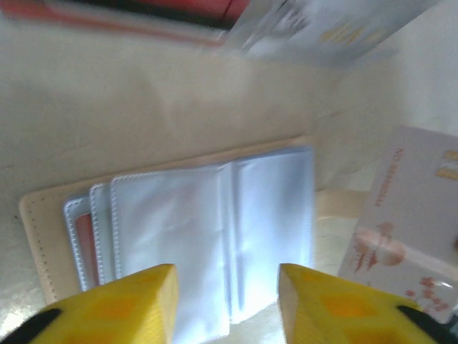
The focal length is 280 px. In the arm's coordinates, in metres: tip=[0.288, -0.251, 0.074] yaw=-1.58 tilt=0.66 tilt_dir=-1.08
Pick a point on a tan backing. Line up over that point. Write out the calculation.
Tan backing: pixel (54, 247)
Going straight down, the gripper lands at: (168, 235)
Gap right in the picture: about -0.046 m
Gap up in the picture: about 0.003 m
Picture right, in the arm's axes = (cos(yaw), sin(yaw)) = (cos(-1.58), sin(-1.58)) = (-0.009, -1.000)
Picture up, in the arm's axes = (-sin(yaw), cos(yaw)) = (1.000, -0.009)
Move = gap right * picture right + gap up * picture up = -0.046 * (-0.009, -1.000) + 0.003 * (1.000, -0.009) = (0.003, 0.046) m
Target = tip + move = (0.288, -0.251) + (0.003, 0.046) = (0.291, -0.205) m
Distance to move = sqrt(0.003^2 + 0.046^2) = 0.046 m
Lined up before moving (within 0.02 m)? 0.046 >= 0.02, so no
